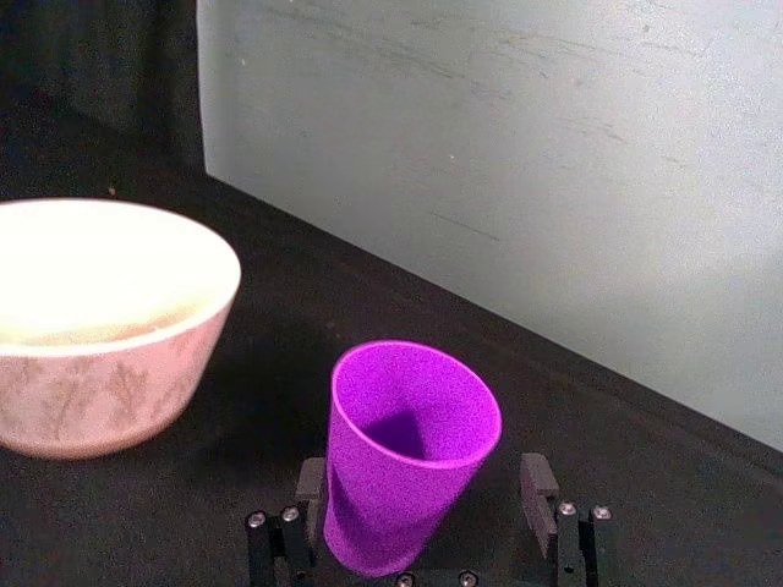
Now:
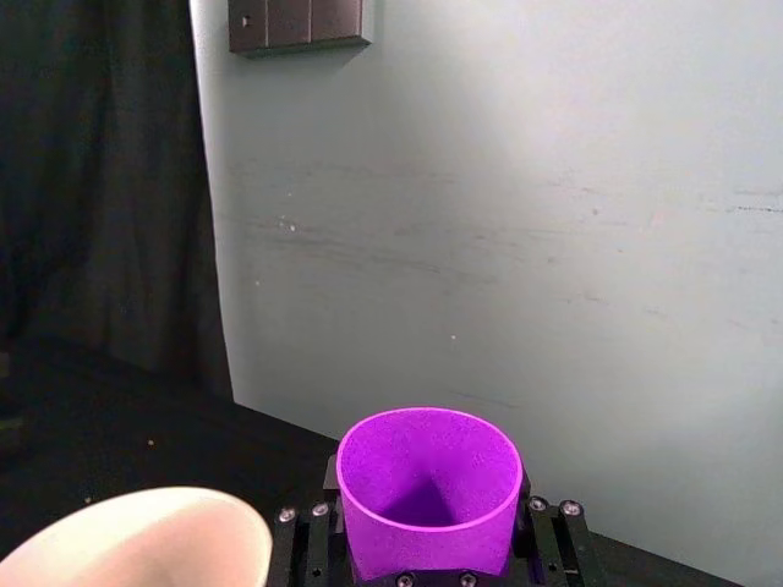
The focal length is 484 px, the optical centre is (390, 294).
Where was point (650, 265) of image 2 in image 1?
[685, 105]
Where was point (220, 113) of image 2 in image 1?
out of view
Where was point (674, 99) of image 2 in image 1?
out of view
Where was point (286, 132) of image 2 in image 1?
out of view
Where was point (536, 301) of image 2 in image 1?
[550, 128]
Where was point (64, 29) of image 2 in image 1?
out of view
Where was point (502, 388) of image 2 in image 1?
[490, 218]
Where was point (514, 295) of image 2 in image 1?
[528, 117]
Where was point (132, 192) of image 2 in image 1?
out of view
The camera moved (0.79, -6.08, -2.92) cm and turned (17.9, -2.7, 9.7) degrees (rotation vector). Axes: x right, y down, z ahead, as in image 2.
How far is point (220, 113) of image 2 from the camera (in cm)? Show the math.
Match in image 1: out of view, so can't triangulate
Depth: about 91.2 cm
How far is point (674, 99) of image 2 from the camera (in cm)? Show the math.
Match in image 1: out of view, so can't triangulate
Depth: about 56.3 cm
